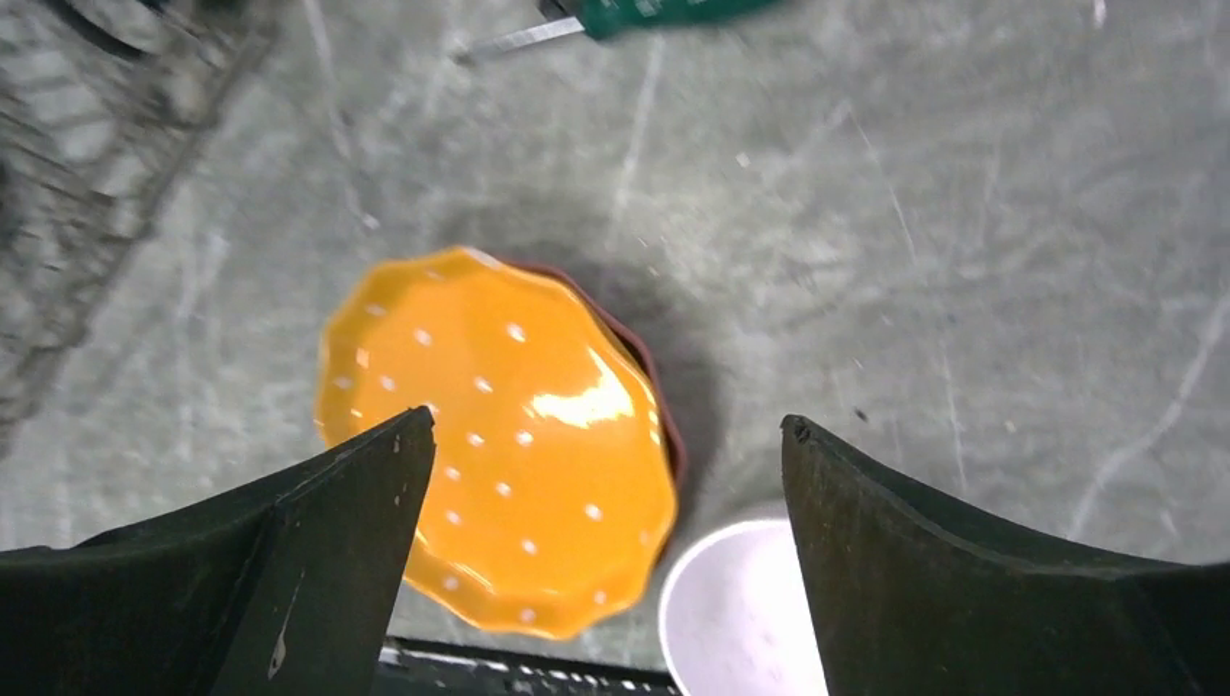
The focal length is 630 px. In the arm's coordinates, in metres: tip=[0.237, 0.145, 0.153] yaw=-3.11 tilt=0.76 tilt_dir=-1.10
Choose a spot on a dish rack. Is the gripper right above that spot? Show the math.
Dish rack: at (109, 116)
Spot straight below the gripper: (738, 326)
Offset right in the picture: about -0.401 m
Offset up in the picture: about 0.113 m
Picture right, in the arm's axes = (cos(yaw), sin(yaw)) = (cos(-3.11), sin(-3.11)) = (-1.000, -0.032)
Picture up, in the arm's axes = (-sin(yaw), cos(yaw)) = (0.032, -1.000)
Move = offset right * picture right + offset up * picture up = -0.401 * (-1.000, -0.032) + 0.113 * (0.032, -1.000) = (0.405, -0.100) m
Target = tip + move = (0.237, 0.145) + (0.405, -0.100) = (0.642, 0.045) m
Distance to move = sqrt(0.405^2 + (-0.100)^2) = 0.417 m
Lined up (within 0.02 m)? 0.417 >= 0.02, so no
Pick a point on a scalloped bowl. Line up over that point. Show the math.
Scalloped bowl: at (459, 334)
Spot straight below the gripper: (738, 326)
Offset right in the picture: about -0.125 m
Offset up in the picture: about -0.006 m
Picture right, in the arm's axes = (cos(yaw), sin(yaw)) = (cos(-3.11), sin(-3.11)) = (-1.000, -0.032)
Picture up, in the arm's axes = (-sin(yaw), cos(yaw)) = (0.032, -1.000)
Move = offset right * picture right + offset up * picture up = -0.125 * (-1.000, -0.032) + (-0.006) * (0.032, -1.000) = (0.125, 0.010) m
Target = tip + move = (0.237, 0.145) + (0.125, 0.010) = (0.362, 0.155) m
Distance to move = sqrt(0.125^2 + 0.010^2) = 0.125 m
Lined up to begin with (within 0.02 m)? 0.125 >= 0.02, so no
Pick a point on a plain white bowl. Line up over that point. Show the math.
Plain white bowl: at (736, 637)
Spot straight below the gripper: (738, 326)
Offset right in the picture: about 0.008 m
Offset up in the picture: about -0.140 m
Picture right, in the arm's axes = (cos(yaw), sin(yaw)) = (cos(-3.11), sin(-3.11)) = (-1.000, -0.032)
Picture up, in the arm's axes = (-sin(yaw), cos(yaw)) = (0.032, -1.000)
Move = offset right * picture right + offset up * picture up = 0.008 * (-1.000, -0.032) + (-0.140) * (0.032, -1.000) = (-0.012, 0.140) m
Target = tip + move = (0.237, 0.145) + (-0.012, 0.140) = (0.225, 0.285) m
Distance to move = sqrt((-0.012)^2 + 0.140^2) = 0.141 m
Lined up to begin with (within 0.02 m)? 0.141 >= 0.02, so no
